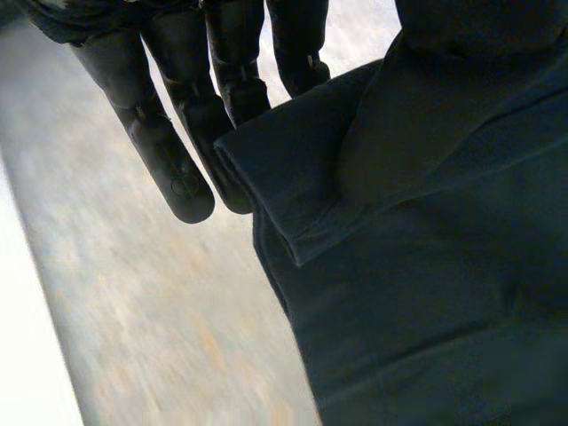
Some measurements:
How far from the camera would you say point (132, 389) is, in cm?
55.2 cm
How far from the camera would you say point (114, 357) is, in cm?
58.0 cm
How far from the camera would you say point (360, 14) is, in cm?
83.7 cm
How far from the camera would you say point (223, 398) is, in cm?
51.8 cm
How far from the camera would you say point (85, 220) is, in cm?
70.7 cm
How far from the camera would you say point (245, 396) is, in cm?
51.4 cm
